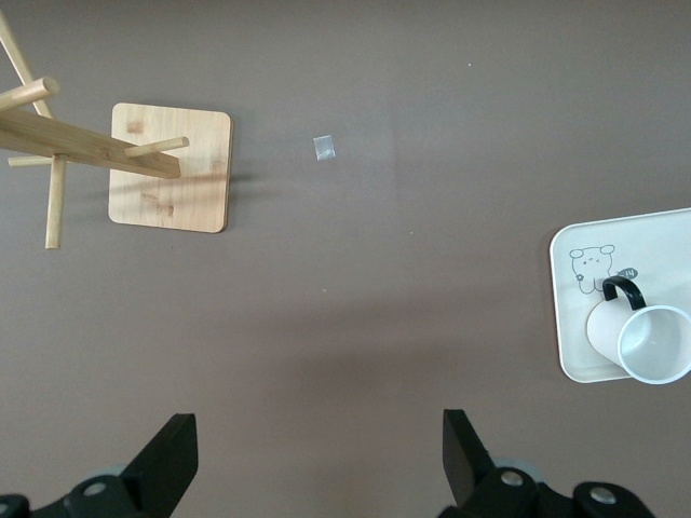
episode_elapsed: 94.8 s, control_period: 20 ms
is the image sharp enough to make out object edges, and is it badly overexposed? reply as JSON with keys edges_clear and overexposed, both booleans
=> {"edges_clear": true, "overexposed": false}
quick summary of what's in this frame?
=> A grey surface seen from above with a wooden peg stand at the upper left, a white mug with a black handle on a white tray at the right, and two black gripper fingers at the bottom edge.
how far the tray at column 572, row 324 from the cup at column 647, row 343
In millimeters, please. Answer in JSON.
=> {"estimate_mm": 103}
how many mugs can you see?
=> There is one mug.
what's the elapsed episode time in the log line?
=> The elapsed episode time is 94.8 s.
